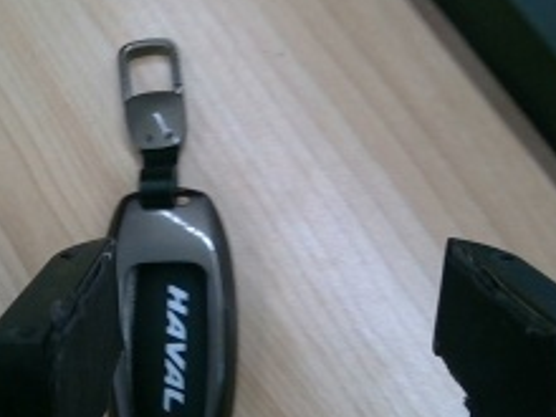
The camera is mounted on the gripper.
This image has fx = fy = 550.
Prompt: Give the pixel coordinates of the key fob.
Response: (173, 347)

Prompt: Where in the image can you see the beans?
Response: No beans in this image.

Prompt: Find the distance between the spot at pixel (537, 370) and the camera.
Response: 0.073 meters.

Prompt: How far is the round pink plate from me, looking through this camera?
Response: Not in the image.

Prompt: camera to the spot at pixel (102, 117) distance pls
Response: 0.191 meters.

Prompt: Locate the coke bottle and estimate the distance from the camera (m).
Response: Not in view.

